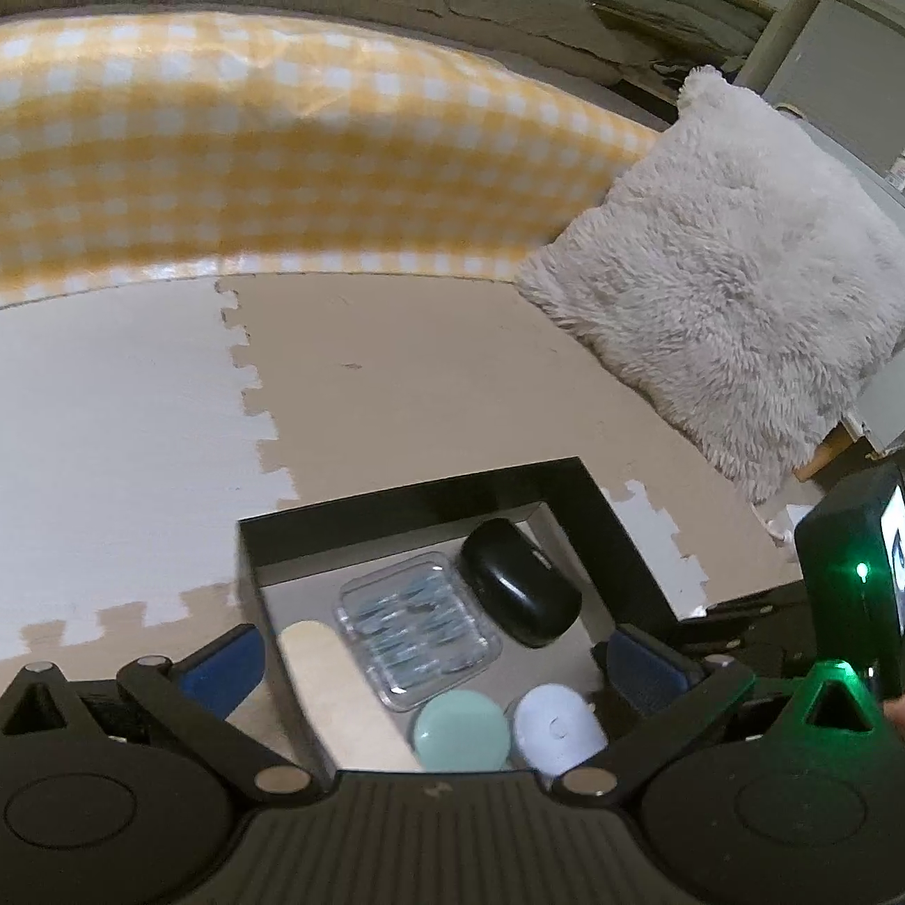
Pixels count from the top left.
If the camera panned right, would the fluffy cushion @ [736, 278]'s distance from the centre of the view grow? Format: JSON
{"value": "no"}
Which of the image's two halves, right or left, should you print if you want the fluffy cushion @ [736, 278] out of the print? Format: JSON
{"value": "left"}
